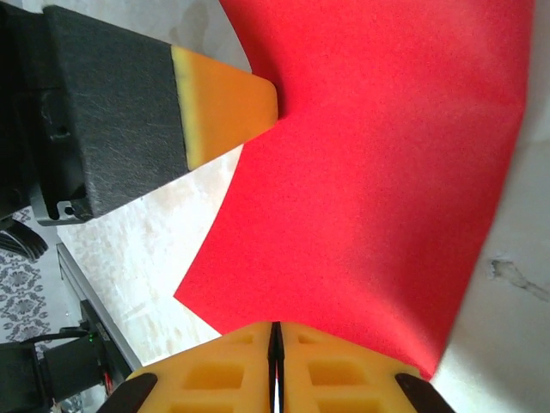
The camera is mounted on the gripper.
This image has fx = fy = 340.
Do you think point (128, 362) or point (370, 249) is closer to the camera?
point (370, 249)
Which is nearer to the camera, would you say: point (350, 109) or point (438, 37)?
point (438, 37)
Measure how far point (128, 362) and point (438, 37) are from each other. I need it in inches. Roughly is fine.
16
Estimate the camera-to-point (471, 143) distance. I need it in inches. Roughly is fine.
3
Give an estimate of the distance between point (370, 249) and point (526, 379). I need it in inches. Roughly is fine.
2
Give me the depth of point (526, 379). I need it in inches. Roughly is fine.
3
